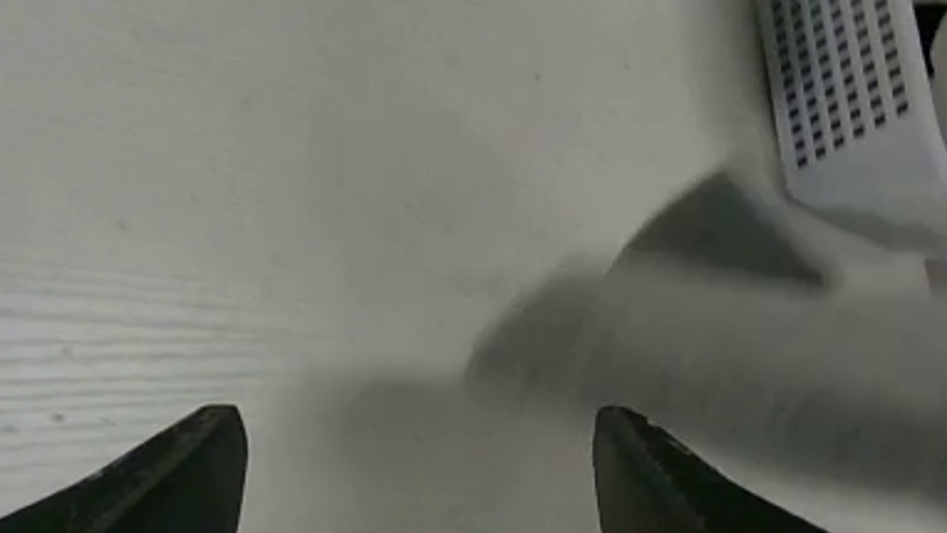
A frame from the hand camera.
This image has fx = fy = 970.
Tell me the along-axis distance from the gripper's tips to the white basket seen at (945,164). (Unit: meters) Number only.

0.287

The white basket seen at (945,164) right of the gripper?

yes

